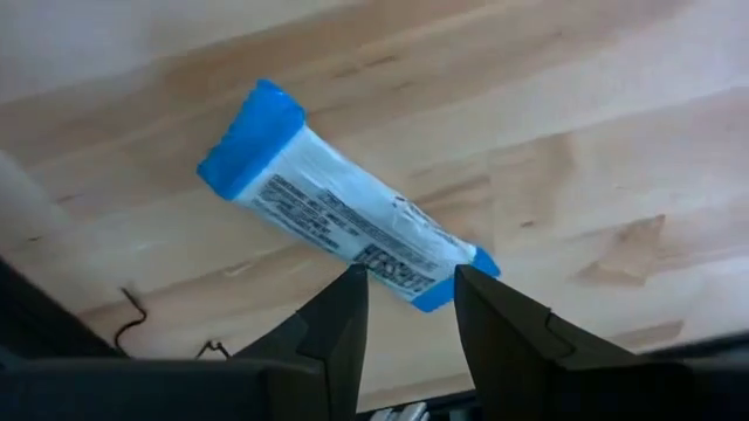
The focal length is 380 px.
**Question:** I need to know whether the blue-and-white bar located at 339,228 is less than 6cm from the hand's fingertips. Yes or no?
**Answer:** Yes.

